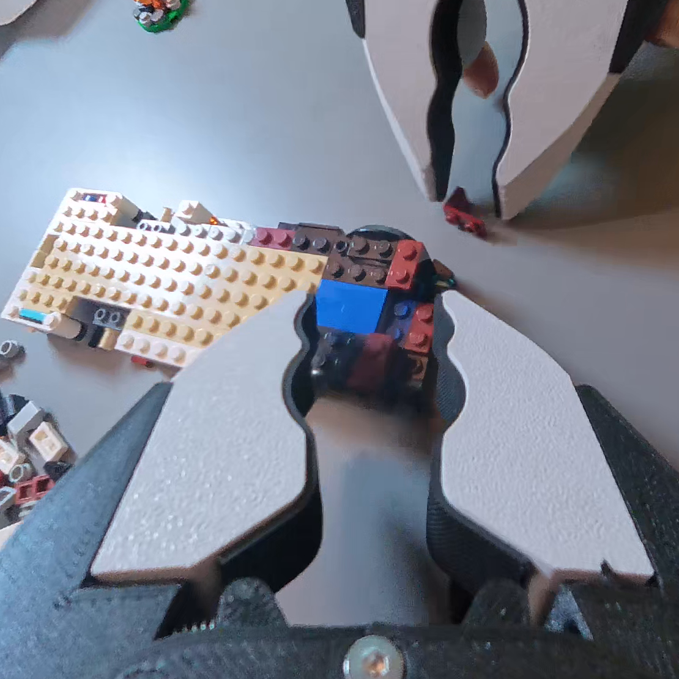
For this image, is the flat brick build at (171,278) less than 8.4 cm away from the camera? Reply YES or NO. NO
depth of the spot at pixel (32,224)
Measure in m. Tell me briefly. The distance from the camera to the spot at pixel (32,224) is 0.263 m.
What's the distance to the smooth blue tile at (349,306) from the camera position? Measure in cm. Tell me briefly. Measured from the camera, the smooth blue tile at (349,306) is 15.5 cm away.
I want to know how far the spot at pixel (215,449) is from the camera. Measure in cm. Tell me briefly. Relative to the camera, the spot at pixel (215,449) sits at a depth of 8.2 cm.
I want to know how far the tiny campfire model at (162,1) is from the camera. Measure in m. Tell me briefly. The camera sees the tiny campfire model at (162,1) at a depth of 0.276 m.
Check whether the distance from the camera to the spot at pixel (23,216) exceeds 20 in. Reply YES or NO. NO
